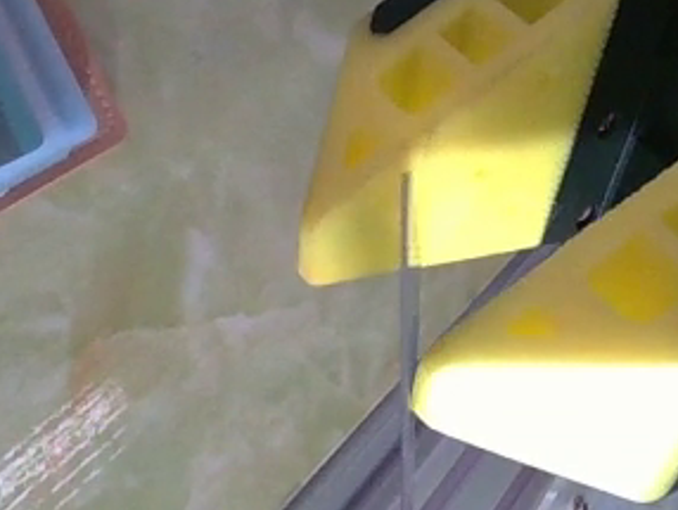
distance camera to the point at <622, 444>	12 cm
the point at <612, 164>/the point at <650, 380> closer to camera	the point at <650, 380>
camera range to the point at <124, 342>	23 cm
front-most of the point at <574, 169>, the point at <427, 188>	the point at <427, 188>
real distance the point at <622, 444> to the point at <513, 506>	25 cm
